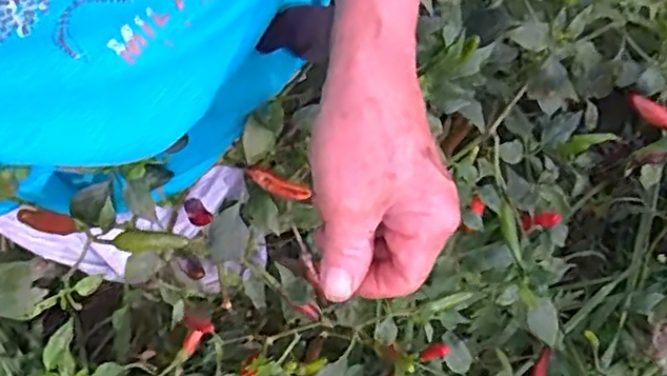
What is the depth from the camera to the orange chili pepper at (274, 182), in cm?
40.7
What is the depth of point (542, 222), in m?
0.472
